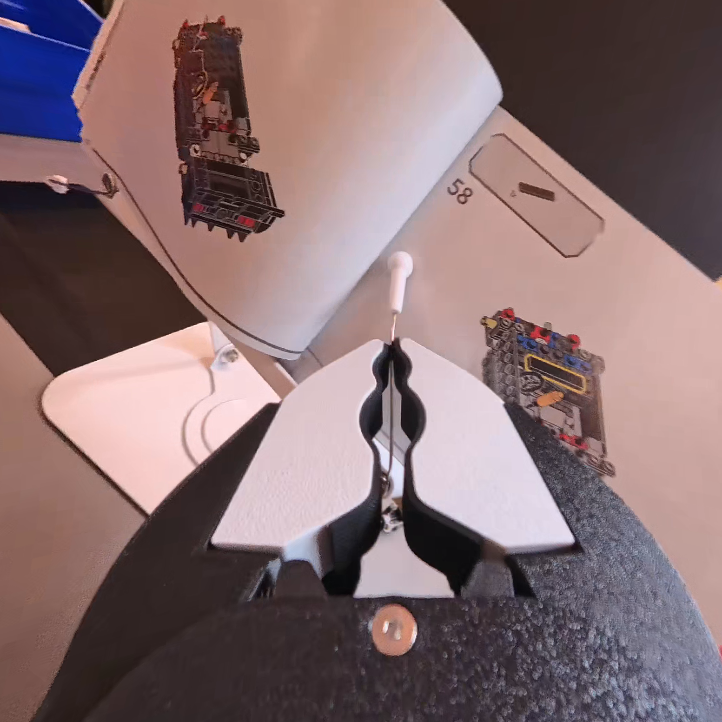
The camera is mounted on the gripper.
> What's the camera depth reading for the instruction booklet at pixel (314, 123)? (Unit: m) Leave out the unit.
0.127
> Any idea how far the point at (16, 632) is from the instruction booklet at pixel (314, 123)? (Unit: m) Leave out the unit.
0.267
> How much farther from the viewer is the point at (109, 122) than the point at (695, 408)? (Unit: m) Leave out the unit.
0.075
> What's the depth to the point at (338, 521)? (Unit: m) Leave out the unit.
0.068
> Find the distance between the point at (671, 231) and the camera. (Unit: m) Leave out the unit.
0.116
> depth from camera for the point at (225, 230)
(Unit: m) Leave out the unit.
0.145
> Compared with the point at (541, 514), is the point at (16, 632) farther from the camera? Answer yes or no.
Yes
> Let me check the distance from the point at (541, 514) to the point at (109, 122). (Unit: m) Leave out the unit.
0.238
